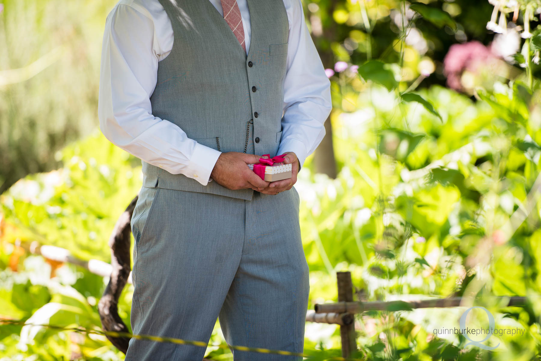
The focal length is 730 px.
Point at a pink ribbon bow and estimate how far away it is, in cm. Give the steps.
Pixel: (266, 162)
Opposite edges: (254, 172), (284, 154)
Span in pixels = sqrt((284 - 254)**2 + (172 - 154)**2) = 35 px
Real span ~ 9.8 cm
Distance = focal length * real span / span in pixels = 730 * 9.8 / 35 = 204.4 cm
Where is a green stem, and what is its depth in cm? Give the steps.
Pixel: (528, 48)
Opposite edges: (526, 7), (530, 89)
Span in pixels = sqrt((530 - 526)**2 + (89 - 7)**2) = 82 px
Real span ~ 21.9 cm
Distance = focal length * real span / span in pixels = 730 * 21.9 / 82 = 195.0 cm
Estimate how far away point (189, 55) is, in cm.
198.1
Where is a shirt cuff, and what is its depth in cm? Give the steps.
Pixel: (202, 164)
Opposite edges: (196, 180), (208, 147)
Span in pixels = sqrt((208 - 196)**2 + (180 - 147)**2) = 35 px
Real span ~ 9.4 cm
Distance = focal length * real span / span in pixels = 730 * 9.4 / 35 = 196.1 cm
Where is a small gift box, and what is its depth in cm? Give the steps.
Pixel: (272, 168)
Opposite edges: (248, 166), (291, 169)
Span in pixels = sqrt((291 - 248)**2 + (169 - 166)**2) = 43 px
Real span ~ 11.9 cm
Distance = focal length * real span / span in pixels = 730 * 11.9 / 43 = 202.0 cm
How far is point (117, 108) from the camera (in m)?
1.923
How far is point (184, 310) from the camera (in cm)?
199.6
